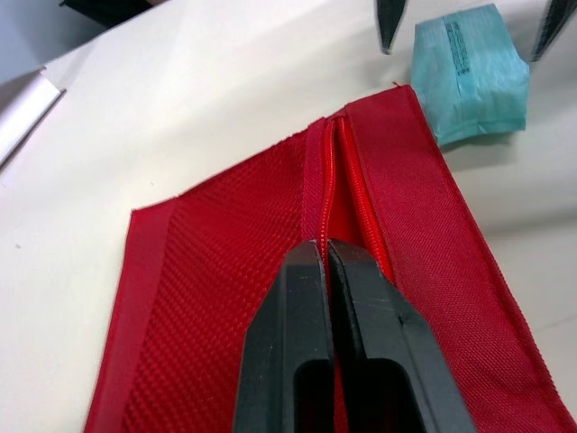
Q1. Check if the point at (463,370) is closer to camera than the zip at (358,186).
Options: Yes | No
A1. Yes

